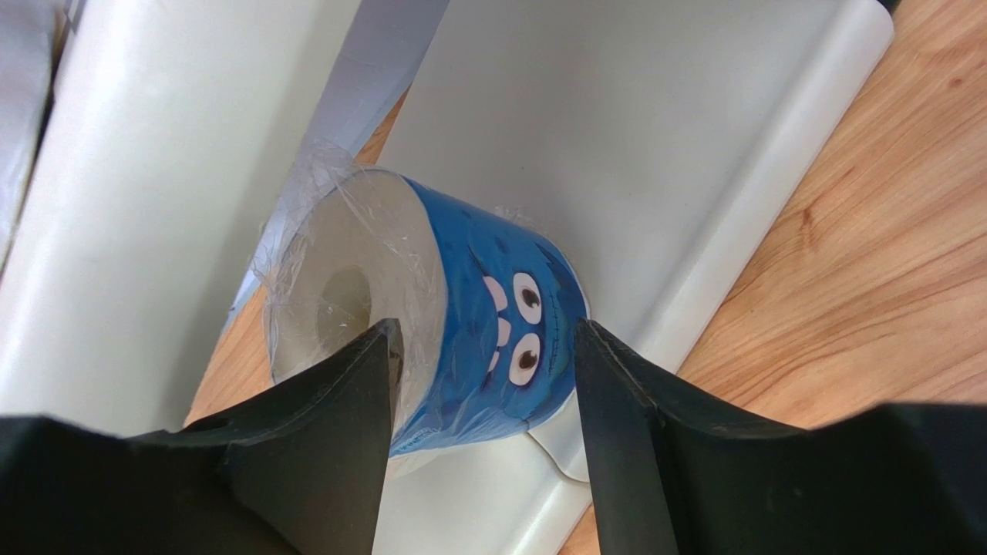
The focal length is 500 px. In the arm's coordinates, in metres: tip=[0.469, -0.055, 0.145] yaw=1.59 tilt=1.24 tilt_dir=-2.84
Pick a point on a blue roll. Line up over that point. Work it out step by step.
Blue roll: pixel (463, 267)
Spot straight below the gripper: (626, 357)
Gap right in the image: about -0.015 m
Gap up in the image: about 0.025 m
Image right, in the arm's axes = (cos(yaw), sin(yaw)) = (cos(1.59), sin(1.59)) = (-0.019, 1.000)
Image up, in the arm's axes = (-sin(yaw), cos(yaw)) = (-1.000, -0.019)
Move = gap right * image right + gap up * image up = -0.015 * (-0.019, 1.000) + 0.025 * (-1.000, -0.019) = (-0.025, -0.015) m
New position = tip + move = (0.469, -0.055) + (-0.025, -0.015) = (0.444, -0.070) m
Length of the move = sqrt((-0.025)^2 + (-0.015)^2) = 0.029 m
Lined up already (within 0.02 m)? 0.029 >= 0.02, so no
